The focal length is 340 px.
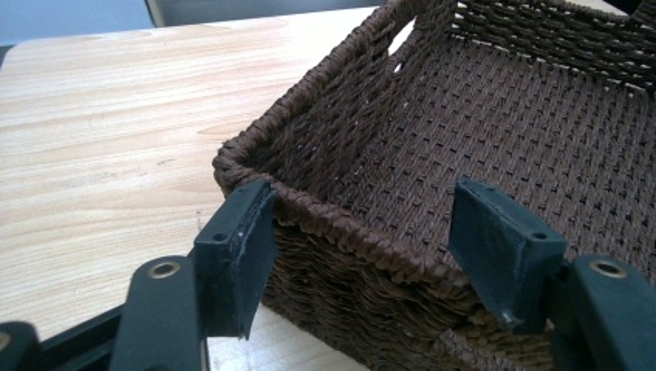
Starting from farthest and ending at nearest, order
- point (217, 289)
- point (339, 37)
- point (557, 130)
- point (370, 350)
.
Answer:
1. point (339, 37)
2. point (557, 130)
3. point (370, 350)
4. point (217, 289)

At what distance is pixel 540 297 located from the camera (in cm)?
7.1

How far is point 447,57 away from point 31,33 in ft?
4.760

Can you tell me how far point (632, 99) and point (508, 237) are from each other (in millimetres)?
350

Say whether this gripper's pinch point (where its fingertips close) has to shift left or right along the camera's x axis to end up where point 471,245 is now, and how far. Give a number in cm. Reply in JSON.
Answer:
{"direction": "right", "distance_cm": 2.8}

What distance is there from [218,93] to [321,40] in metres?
0.143

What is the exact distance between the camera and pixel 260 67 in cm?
34.8

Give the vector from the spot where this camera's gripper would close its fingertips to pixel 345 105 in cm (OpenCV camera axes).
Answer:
(0.1, -5.8, 10.0)

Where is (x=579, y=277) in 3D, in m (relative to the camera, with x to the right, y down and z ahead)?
(0.046, 0.017, 0.062)

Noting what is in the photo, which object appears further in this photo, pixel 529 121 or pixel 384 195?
pixel 529 121

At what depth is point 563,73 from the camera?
1.079 feet

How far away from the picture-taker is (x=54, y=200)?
234mm

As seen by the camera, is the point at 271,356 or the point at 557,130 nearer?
the point at 271,356

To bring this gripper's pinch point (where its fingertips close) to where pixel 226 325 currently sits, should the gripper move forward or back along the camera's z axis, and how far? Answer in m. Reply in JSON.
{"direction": "back", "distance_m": 0.040}

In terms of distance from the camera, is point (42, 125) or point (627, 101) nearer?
point (42, 125)

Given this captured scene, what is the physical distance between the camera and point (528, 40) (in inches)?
13.17

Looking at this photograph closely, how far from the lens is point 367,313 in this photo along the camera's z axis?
0.141 metres

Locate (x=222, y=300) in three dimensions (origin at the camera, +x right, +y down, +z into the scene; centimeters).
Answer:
(-2.3, 2.5, 7.2)

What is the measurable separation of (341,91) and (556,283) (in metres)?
0.159

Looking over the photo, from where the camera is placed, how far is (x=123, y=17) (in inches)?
47.32

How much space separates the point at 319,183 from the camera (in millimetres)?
224

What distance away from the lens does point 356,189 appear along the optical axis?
0.814 feet

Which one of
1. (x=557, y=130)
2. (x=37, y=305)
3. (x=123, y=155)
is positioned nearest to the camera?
(x=37, y=305)

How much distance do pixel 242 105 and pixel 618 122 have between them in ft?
1.102

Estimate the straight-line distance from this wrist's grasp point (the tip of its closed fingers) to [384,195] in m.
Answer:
0.136

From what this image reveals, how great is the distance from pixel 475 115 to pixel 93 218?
1.016 feet

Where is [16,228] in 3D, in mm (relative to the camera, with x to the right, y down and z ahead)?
(-205, 28, 219)
